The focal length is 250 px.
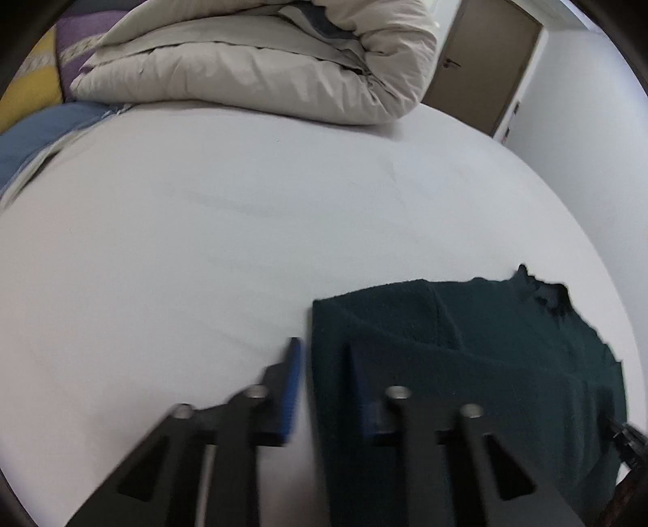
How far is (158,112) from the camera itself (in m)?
0.295

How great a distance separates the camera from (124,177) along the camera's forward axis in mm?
176

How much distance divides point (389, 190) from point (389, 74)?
0.662 feet

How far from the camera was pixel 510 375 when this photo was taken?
0.395ft

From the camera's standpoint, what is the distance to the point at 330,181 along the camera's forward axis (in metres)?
0.226

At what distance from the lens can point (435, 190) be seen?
276 mm

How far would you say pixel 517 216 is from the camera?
324 millimetres

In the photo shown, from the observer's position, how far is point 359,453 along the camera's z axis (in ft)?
0.298

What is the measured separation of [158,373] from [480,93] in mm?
2853

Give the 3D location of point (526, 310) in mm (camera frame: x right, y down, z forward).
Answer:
(185, 27, 171)

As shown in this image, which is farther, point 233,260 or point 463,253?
point 463,253

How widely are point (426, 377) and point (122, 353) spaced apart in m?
0.162

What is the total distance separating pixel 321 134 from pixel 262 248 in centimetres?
23.5

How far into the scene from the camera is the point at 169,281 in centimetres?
12.8

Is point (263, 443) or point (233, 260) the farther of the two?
point (233, 260)

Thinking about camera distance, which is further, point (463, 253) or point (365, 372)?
point (463, 253)

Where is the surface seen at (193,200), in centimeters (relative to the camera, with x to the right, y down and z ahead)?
(-10.6, -6.4, 17.3)
